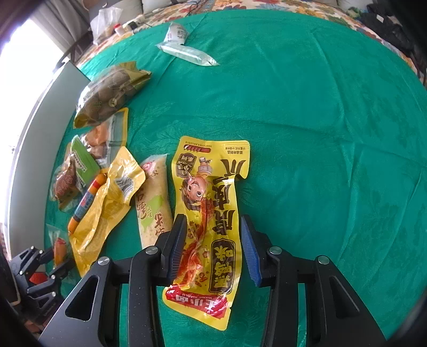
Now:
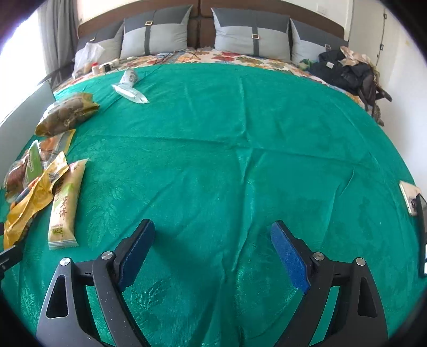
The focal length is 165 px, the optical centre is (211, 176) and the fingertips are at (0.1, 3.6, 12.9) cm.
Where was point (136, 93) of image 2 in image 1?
[198, 53]
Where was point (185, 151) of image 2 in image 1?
[293, 142]
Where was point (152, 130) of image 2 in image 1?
[242, 108]
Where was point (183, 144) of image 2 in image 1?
[287, 132]
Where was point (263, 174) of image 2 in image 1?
[364, 177]
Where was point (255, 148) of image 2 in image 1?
[357, 142]
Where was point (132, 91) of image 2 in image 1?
[192, 52]
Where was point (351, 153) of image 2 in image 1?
[421, 151]
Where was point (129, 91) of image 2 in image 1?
[186, 51]
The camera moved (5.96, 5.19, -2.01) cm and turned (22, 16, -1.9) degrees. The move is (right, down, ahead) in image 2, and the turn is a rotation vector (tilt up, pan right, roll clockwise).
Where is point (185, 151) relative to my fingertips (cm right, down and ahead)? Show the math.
Same point in image 1: (293, 142)
Lens distortion: large, but it mostly cancels out here
Without the rotation = (293, 142) rotated by (-22, -16, 1.9) degrees = (241, 208)
Shift in y = 208 - 151 = 57 px
Pixels from centre = 208 - 176 = 32 px
Depth = (focal length × move down - pixels from centre × move ahead) / shift = (165 × 5.19 - 32 × (-2.01)) / 57 = (856.35 - (-64.32)) / 57 = 920.67 / 57 = 16.2 cm
Right of the camera = (x - centre x) × depth / focal length = (185 - 211) × 16.2 / 165 = -2.6 cm
Down from the camera = (y - centre y) × depth / focal length = (151 - 176) × 16.2 / 165 = -2.5 cm
From the fingertips = (right, down, depth) - fingertips = (-2.6, -2.5, 16.2) - (0.1, 3.6, 12.9) = (-2.7, -6.1, 3.3) cm
Between the fingers? no
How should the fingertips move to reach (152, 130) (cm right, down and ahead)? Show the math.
Same point in image 1: (242, 108)
Lens distortion: small
Without the rotation = (242, 108) rotated by (-22, -16, 1.9) degrees = (195, 176)
Shift in y = 176 - 130 = 46 px
Pixels from centre = 176 - 176 = 0 px
Depth = (focal length × move down - pixels from centre × move ahead) / shift = (165 × 5.19 - 0 × (-2.01)) / 46 = (856.35 - 0) / 46 = 856.35 / 46 = 18.6 cm
Right of the camera ≈ -7.2 cm
Down from the camera ≈ -5.5 cm
From the fingertips = (right, down, depth) - fingertips = (-7.2, -5.5, 18.6) - (0.1, 3.6, 12.9) = (-7.3, -9.1, 5.7) cm
Between the fingers? no
